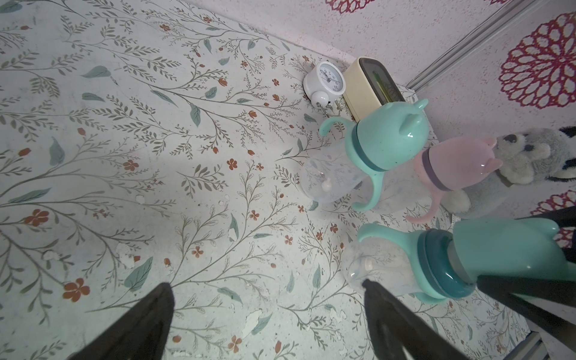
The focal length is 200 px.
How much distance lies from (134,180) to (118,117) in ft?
0.268

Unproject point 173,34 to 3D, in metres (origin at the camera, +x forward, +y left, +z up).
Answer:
(0.335, 0.167, 0.224)

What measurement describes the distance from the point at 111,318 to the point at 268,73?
0.409 meters

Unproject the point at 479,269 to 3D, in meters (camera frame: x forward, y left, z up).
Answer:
(0.181, -0.186, -0.077)

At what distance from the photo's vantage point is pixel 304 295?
0.884 ft

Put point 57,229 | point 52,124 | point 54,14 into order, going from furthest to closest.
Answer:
1. point 54,14
2. point 52,124
3. point 57,229

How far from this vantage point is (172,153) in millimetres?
264

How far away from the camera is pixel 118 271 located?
0.200m

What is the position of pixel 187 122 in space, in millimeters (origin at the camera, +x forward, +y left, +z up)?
(288, 124, 74)

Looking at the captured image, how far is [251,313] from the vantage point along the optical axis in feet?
0.773

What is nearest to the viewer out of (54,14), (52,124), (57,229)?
(57,229)

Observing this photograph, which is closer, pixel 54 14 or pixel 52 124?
pixel 52 124

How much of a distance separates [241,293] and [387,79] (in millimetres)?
553

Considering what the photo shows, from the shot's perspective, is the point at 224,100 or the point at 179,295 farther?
the point at 224,100

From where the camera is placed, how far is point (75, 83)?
0.245 m

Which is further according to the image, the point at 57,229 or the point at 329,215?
the point at 329,215

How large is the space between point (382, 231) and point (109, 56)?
0.421 metres

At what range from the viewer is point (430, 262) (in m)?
0.208

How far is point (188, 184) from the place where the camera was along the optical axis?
25.8 cm

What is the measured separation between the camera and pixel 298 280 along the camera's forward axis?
10.77 inches

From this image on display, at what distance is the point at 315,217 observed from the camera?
323mm

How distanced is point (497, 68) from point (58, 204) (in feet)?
3.226

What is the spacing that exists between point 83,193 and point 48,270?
0.070 meters
